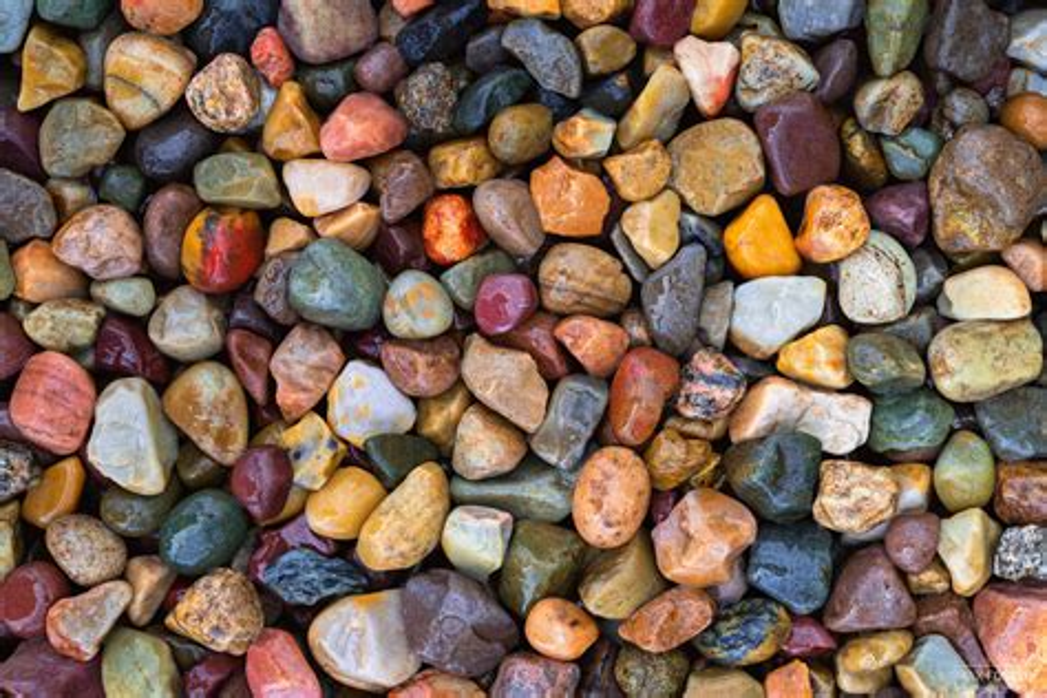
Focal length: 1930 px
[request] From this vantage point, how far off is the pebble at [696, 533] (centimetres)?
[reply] approximately 65.2 centimetres
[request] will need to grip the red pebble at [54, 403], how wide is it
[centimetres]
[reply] approximately 2.9 centimetres
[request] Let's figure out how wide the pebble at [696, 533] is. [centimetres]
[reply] approximately 3.1 centimetres
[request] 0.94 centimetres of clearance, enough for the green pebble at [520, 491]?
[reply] no
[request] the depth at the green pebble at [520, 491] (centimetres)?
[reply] approximately 67.7 centimetres
